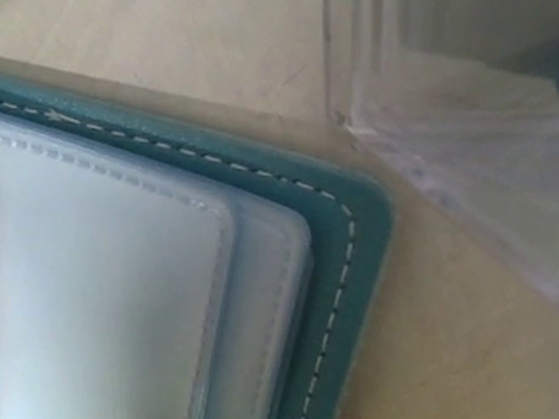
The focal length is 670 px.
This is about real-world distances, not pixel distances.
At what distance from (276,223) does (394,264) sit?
0.052 feet

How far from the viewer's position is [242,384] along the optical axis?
3.09 inches

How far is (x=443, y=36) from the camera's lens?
0.068 m

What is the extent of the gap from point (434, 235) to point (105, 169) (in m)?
0.038

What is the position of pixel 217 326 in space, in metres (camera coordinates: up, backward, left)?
(-0.014, -0.077, 0.007)

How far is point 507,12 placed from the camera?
0.065m

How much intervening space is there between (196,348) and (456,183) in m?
0.035

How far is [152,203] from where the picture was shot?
75 mm

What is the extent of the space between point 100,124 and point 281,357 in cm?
3.5

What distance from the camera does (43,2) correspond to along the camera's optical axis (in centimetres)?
7.8

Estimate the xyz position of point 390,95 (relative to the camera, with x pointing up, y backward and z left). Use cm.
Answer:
(1.2, -7.2, -1.2)

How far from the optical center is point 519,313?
3.02 inches

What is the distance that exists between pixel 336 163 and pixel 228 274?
0.017 m

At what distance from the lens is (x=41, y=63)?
0.080 m

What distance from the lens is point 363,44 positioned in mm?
71

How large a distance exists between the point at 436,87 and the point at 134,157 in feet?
0.111

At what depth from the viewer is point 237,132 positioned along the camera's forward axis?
7.7 centimetres

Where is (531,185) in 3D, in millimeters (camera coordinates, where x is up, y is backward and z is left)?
(2, -69, -25)
